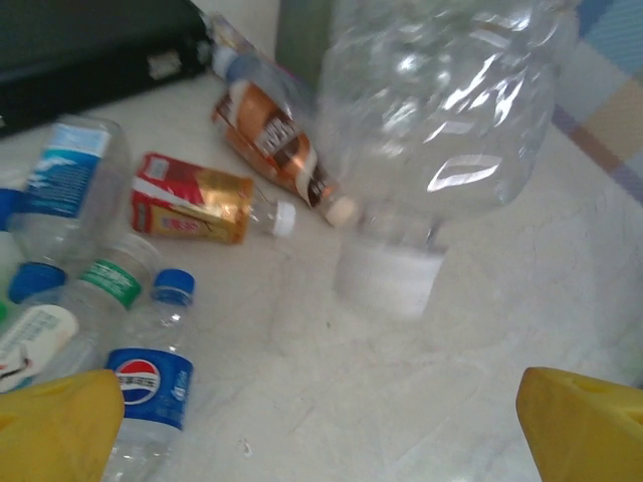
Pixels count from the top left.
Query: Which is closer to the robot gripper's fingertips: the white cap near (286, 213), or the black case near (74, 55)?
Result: the white cap
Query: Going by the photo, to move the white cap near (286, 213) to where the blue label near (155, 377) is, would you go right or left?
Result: left
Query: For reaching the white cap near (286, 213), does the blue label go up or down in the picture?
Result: up
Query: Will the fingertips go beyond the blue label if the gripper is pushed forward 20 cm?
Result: yep
